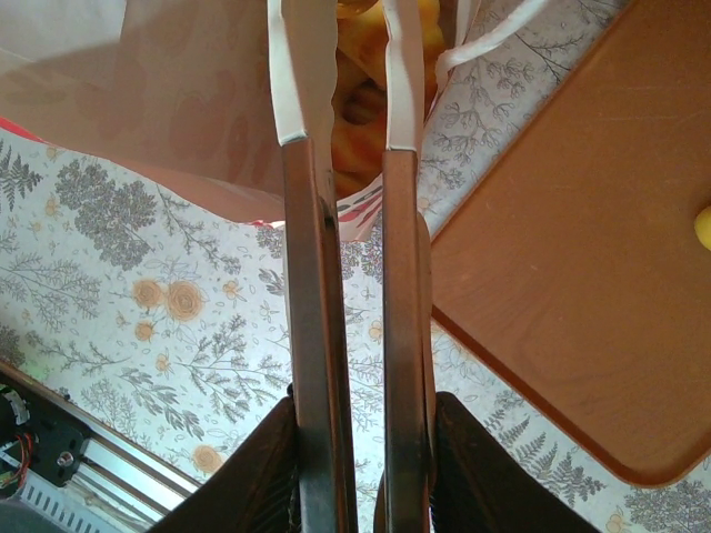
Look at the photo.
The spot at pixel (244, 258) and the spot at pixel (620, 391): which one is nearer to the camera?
The spot at pixel (620, 391)
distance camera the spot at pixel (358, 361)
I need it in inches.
Around 15.4 inches
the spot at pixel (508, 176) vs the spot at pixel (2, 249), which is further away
The spot at pixel (2, 249)
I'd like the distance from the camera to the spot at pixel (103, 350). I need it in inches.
Around 17.5 inches
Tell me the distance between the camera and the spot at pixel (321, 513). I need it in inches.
Around 3.0 inches
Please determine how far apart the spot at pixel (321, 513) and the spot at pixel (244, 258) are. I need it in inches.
Around 13.8 inches
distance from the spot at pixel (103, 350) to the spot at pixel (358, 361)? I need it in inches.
Around 10.6 inches
